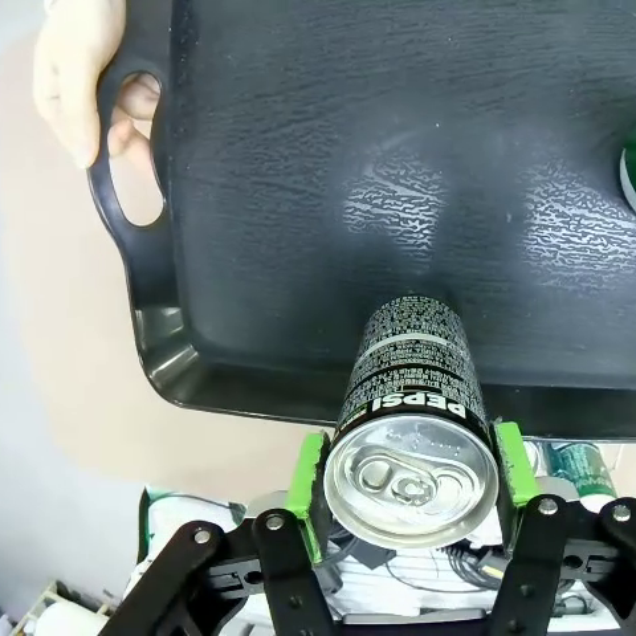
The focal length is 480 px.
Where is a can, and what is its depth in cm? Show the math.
Pixel: (411, 473)
Opposite edges: (338, 422), (485, 422)
Size in pixels = 485 - 338 = 147 px
Actual size ≈ 4.2 cm
Distance = focal length × actual size / size in pixels = 480 × 4.2 / 147 = 13.7 cm
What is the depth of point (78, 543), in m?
2.148
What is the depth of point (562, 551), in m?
0.085
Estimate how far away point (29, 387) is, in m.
1.787
